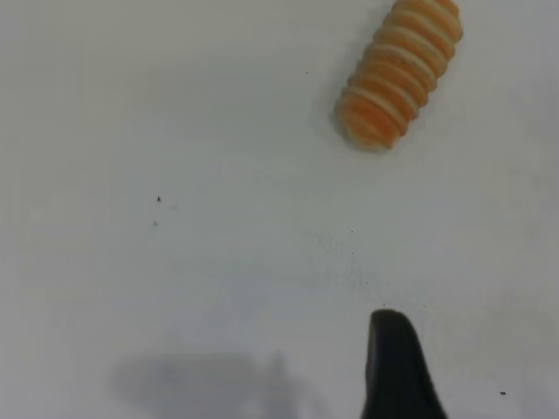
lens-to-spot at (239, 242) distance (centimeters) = 46.4
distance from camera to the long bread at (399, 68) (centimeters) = 47.2
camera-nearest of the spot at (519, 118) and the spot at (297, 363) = spot at (297, 363)
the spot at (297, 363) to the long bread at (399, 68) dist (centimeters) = 24.4
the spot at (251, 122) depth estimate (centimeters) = 49.3
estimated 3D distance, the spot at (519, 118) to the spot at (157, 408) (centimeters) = 37.8
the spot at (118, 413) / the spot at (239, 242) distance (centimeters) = 15.2
